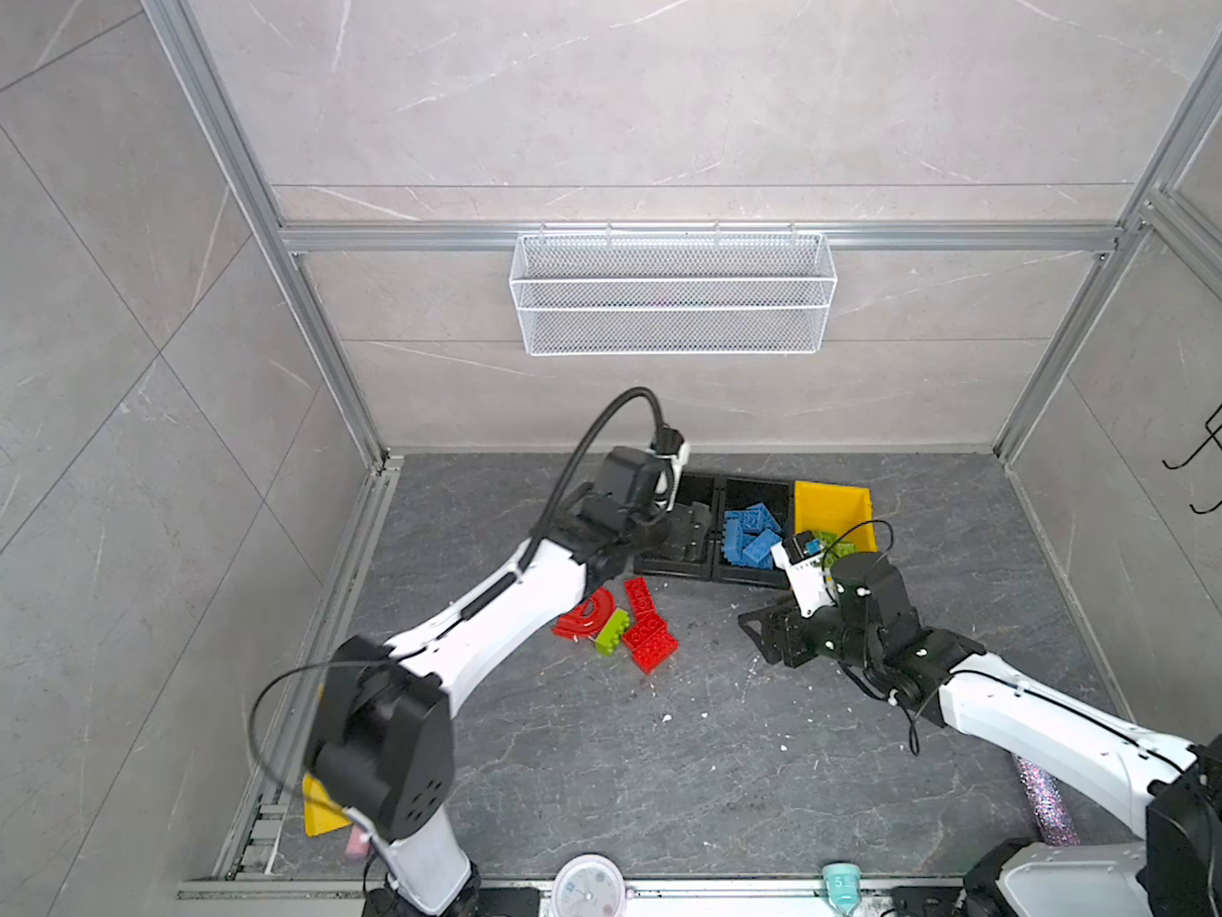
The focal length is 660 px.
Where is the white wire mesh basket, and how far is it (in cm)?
(612, 290), 91.9 cm
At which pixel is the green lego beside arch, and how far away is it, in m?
(616, 626), 0.971 m
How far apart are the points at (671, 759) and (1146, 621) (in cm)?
70.7
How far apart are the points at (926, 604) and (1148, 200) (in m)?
0.628
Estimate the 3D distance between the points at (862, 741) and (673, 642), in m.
0.290
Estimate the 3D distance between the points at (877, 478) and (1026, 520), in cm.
28.3
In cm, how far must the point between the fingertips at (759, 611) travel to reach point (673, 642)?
17.5
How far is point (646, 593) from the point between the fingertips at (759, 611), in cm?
22.8
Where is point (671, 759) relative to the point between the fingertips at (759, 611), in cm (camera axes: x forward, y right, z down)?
2.2, -11.3, 19.9
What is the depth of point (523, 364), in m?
1.133
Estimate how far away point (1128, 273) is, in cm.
96.4
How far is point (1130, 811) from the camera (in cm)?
46.0
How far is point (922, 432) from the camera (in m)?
1.253
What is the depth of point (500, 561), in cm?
107.9
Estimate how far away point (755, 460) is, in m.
1.221
